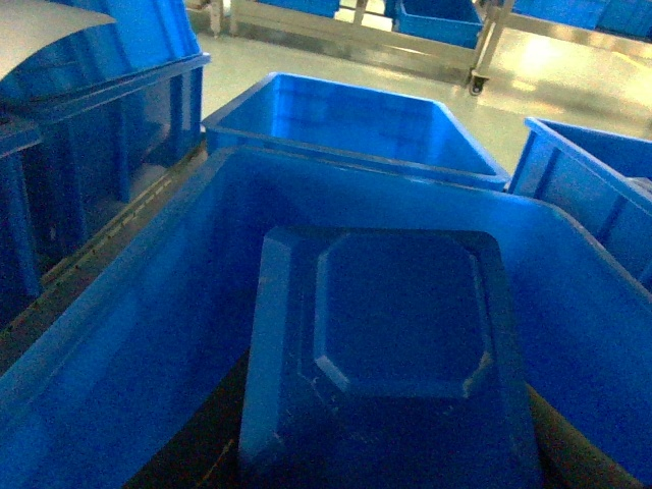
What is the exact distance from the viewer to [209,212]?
0.311 metres

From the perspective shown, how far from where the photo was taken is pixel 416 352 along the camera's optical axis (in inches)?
2.54

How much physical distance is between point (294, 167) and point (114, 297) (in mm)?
225

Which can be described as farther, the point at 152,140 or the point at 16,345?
the point at 152,140

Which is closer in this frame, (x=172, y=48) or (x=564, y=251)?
(x=564, y=251)

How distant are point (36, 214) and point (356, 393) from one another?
0.438 m

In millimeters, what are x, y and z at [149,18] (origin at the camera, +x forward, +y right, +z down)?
(553, -251, -320)

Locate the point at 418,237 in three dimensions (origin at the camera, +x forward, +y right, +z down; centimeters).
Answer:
(7.5, 1.5, -0.3)

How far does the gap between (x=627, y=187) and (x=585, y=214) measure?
0.087 m

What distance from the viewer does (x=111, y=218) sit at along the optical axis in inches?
19.31

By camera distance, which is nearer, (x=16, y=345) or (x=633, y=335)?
(x=633, y=335)

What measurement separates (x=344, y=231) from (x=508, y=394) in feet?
0.124

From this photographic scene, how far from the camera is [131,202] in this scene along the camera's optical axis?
53.5 centimetres

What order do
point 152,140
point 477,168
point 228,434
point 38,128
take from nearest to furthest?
point 228,434 → point 38,128 → point 477,168 → point 152,140

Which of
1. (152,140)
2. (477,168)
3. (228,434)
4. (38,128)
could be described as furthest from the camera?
(152,140)

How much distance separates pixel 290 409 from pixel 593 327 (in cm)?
31.6

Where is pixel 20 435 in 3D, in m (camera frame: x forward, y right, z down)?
(0.130, -0.099, 0.057)

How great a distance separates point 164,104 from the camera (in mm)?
610

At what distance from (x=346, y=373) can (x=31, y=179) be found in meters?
0.430

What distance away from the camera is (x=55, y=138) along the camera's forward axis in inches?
14.65

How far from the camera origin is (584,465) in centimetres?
6.0

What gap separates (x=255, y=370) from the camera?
64 mm

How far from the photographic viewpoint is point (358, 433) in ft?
0.198
